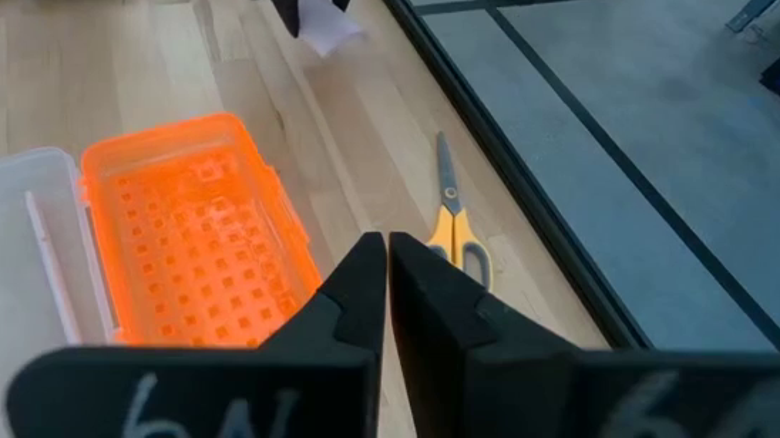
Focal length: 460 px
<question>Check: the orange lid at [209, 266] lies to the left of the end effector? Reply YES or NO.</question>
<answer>YES</answer>
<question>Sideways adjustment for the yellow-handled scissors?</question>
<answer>right 9.3 cm</answer>
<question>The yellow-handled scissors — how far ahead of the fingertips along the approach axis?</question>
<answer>26.8 cm</answer>
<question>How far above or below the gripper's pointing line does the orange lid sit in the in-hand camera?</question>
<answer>down 13.2 cm</answer>
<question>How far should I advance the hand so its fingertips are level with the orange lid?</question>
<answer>21.7 cm</answer>
